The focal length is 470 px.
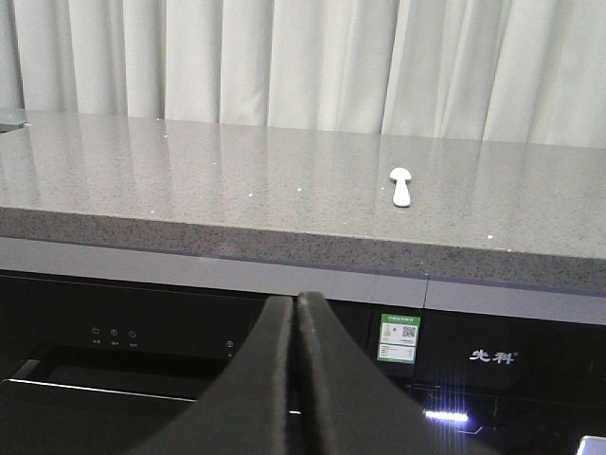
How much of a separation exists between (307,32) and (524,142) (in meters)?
0.545

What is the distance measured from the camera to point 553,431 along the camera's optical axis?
0.585m

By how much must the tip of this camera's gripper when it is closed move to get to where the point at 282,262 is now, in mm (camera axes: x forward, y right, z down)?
(426, -9, 32)

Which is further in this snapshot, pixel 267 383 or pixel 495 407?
pixel 495 407

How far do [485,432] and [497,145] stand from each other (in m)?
0.634

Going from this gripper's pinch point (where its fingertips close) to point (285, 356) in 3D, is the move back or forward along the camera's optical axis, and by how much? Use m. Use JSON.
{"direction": "back", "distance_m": 0.031}

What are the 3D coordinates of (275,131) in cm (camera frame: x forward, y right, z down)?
(108.2, -3.4, -17.6)

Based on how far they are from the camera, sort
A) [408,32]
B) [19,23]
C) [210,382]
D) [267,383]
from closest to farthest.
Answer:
[267,383], [210,382], [408,32], [19,23]

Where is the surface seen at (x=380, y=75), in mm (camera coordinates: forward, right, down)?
(1072, 204, -300)

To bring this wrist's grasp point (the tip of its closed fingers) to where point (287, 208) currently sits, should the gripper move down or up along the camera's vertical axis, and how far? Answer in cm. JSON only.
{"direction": "up", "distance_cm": 3.0}

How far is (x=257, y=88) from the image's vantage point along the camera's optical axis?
111.2 centimetres

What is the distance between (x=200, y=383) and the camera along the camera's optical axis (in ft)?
2.015

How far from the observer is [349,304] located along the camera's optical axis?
0.559 m

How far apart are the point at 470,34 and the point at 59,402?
1002 mm

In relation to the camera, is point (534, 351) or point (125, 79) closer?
point (534, 351)

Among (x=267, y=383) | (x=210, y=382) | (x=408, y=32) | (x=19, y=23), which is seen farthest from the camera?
(x=19, y=23)

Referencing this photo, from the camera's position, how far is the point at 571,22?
3.283 feet

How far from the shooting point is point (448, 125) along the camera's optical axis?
108.2 centimetres

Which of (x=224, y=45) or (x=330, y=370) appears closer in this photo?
(x=330, y=370)

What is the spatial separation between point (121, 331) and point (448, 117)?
82.6 centimetres

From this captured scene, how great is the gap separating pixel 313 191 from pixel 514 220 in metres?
0.260

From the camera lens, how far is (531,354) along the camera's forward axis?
55.3 cm

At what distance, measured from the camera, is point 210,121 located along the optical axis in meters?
1.155

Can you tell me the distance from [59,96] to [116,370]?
86.6 centimetres

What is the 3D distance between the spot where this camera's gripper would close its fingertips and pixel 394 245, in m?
0.410

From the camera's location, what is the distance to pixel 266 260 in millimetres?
547

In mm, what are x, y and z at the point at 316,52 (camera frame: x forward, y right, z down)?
(1079, 61, -354)
